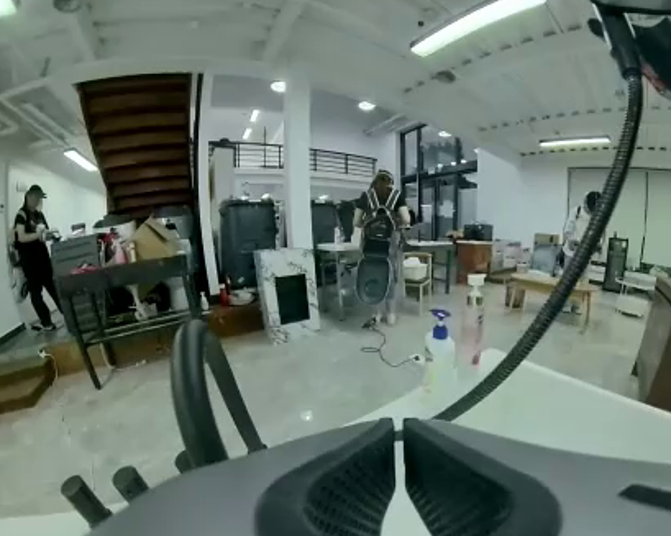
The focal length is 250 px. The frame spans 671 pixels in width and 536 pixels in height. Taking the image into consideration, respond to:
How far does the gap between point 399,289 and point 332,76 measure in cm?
252.6

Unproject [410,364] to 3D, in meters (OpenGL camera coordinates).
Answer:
(0.514, -0.680, -1.591)

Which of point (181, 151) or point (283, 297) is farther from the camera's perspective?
point (181, 151)

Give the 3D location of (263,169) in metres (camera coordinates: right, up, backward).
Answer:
(-2.306, 3.079, -7.772)

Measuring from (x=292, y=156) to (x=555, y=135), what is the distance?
4350mm

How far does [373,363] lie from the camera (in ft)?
5.51

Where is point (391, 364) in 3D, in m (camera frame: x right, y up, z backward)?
(0.377, -0.682, -1.623)

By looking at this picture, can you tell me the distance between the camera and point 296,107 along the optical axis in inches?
94.69

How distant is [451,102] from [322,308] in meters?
3.37

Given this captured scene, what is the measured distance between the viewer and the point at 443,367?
1.398 ft

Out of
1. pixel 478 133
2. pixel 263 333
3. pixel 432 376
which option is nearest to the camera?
pixel 432 376

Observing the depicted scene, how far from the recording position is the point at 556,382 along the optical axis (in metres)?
0.42

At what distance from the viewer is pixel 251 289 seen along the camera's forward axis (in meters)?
2.57

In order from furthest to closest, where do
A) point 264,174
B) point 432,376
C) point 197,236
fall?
point 264,174, point 197,236, point 432,376

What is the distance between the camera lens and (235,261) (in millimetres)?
2550

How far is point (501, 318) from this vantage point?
2275 mm

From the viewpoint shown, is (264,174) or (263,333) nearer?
(263,333)

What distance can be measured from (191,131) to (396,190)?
8.843 feet

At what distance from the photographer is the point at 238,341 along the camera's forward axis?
7.284 feet

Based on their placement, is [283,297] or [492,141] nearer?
[283,297]

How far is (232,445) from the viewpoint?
1013 millimetres

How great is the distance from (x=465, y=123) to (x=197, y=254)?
14.569 ft

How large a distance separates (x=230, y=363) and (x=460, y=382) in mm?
1806
